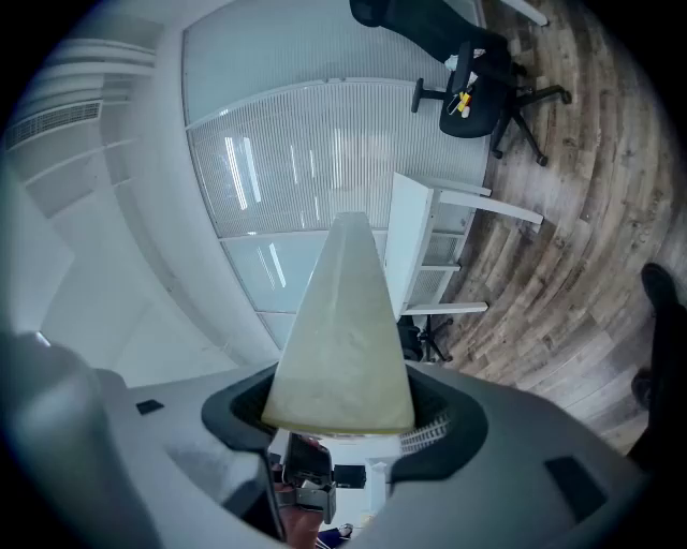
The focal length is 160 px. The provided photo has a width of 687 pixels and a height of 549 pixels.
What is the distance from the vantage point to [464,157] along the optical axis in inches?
32.83

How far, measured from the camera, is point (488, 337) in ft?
2.89

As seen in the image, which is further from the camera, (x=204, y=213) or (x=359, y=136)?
(x=204, y=213)

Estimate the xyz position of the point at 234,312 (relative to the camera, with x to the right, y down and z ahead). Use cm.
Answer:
(-157.2, 53.9, 202.8)

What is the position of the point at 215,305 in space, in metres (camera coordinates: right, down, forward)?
(-1.870, 0.437, 1.962)

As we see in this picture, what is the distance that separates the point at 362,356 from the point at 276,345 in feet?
9.71

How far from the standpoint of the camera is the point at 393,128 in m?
0.79

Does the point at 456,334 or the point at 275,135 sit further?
the point at 456,334

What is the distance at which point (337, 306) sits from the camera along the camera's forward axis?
11.2 centimetres

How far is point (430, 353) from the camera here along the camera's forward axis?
1.64 m

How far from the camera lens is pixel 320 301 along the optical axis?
11.4cm

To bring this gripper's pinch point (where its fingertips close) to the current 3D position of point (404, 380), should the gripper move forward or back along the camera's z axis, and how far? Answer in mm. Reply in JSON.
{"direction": "back", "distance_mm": 33}

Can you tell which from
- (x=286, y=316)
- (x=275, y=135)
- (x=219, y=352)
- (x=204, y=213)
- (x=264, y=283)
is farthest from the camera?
(x=219, y=352)

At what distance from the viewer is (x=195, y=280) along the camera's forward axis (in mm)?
1682

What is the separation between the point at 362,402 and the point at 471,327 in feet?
4.89

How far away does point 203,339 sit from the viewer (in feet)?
6.63

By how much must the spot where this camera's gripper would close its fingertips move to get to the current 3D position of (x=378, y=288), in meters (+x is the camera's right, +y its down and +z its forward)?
(0.033, -0.042, 0.016)

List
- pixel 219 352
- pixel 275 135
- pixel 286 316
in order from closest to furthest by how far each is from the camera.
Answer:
pixel 275 135, pixel 286 316, pixel 219 352

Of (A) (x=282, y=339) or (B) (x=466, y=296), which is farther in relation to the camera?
(A) (x=282, y=339)

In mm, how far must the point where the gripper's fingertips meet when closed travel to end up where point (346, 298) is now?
38

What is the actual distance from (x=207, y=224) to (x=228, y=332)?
2.08 metres

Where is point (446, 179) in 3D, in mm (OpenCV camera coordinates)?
(726, -685, 954)

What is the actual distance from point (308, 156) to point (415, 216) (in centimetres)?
82.9

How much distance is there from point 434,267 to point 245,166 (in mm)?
1744

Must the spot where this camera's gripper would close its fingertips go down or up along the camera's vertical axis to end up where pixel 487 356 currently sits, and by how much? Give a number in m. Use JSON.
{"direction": "down", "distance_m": 0.526}

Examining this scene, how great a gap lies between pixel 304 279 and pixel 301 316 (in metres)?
1.53

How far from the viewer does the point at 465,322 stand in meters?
1.18
